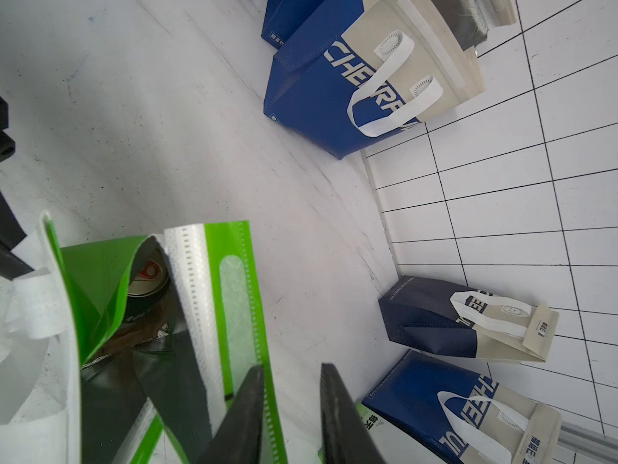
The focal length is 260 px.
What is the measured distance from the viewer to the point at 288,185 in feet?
1.549

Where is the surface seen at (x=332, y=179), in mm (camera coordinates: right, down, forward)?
(47, -103, 545)

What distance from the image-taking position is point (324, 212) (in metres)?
0.521

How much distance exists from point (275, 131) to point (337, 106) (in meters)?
0.124

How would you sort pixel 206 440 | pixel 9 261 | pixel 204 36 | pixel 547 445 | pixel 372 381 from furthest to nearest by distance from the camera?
pixel 372 381 → pixel 547 445 → pixel 204 36 → pixel 9 261 → pixel 206 440

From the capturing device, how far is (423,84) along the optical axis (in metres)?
0.356

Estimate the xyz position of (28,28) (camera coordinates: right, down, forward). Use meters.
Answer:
(-0.314, -0.212, 0.267)

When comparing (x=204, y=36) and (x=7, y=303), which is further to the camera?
(x=204, y=36)

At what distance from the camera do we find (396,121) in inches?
15.73

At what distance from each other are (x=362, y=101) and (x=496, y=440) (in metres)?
0.535

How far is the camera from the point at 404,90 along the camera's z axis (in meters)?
0.366

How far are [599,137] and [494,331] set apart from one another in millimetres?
300

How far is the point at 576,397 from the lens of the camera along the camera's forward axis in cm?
51.4

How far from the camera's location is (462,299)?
50.3 centimetres

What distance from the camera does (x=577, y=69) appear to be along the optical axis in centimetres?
38.3

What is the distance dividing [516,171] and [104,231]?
0.628 metres
